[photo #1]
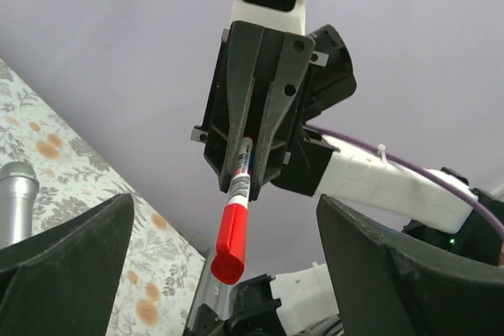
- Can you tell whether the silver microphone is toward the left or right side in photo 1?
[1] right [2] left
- 2
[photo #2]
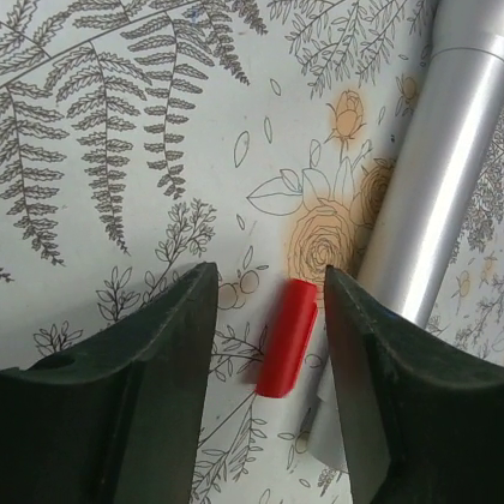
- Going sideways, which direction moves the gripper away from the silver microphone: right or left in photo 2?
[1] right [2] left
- 2
